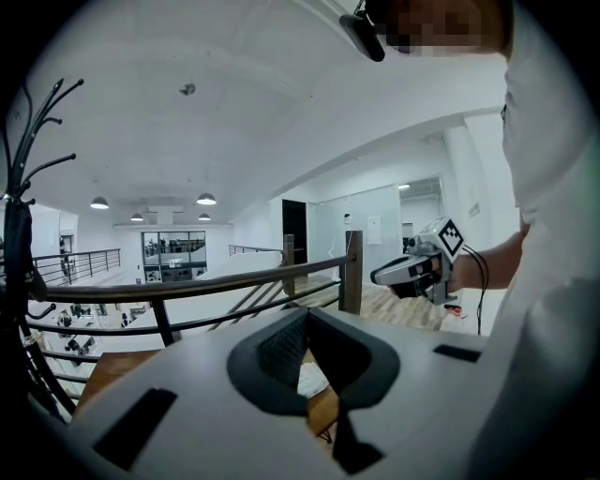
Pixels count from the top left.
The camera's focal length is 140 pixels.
How far does the spot at x=308, y=168 lie from the point of view of this shot?
(a) 1.94 m (b) 5.08 m (c) 3.14 m
(a)

How far does the spot at x=311, y=169 lie from the point of view of this shot?
(a) 2.99 m (b) 1.89 m
(b)

How far does the spot at x=208, y=184 lie from the point of view of this shot?
(a) 8.56 m (b) 4.53 m
(b)

How far does the spot at x=366, y=177 lie from the point of view of this shot?
(a) 3.33 m (b) 0.99 m (c) 1.81 m (d) 0.54 m
(a)

How far does the spot at x=219, y=192 lie from the point of view of this shot?
(a) 2.49 m (b) 5.26 m (c) 11.13 m
(b)

How far does the spot at x=264, y=156 lie from the point of view of this shot?
(a) 23.44 m (b) 11.83 m (c) 5.97 m (d) 3.01 m
(d)

What is the Euclidean distance between the spot at x=264, y=156 and the spot at x=366, y=177?
(a) 2.58 m (b) 1.68 m
(a)

